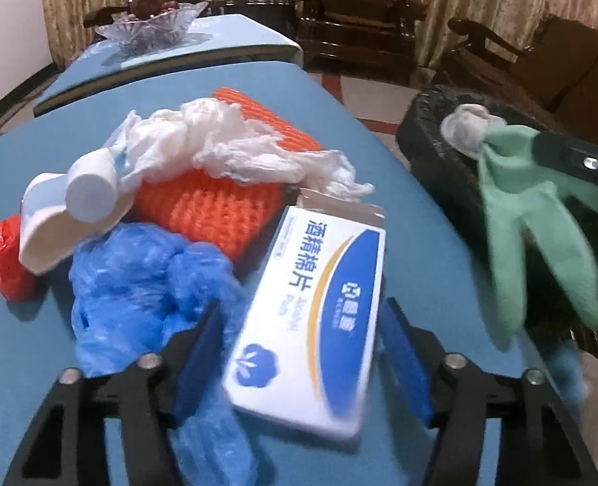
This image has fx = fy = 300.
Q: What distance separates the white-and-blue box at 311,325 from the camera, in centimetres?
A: 11.4 centimetres
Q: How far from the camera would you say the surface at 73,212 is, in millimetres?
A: 109 millimetres
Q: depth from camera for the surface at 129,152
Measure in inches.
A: 5.4 inches
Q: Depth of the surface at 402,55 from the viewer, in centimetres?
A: 157.6 centimetres
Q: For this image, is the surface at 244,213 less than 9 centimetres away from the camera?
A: Nope
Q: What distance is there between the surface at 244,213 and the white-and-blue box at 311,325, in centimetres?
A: 7.7 centimetres
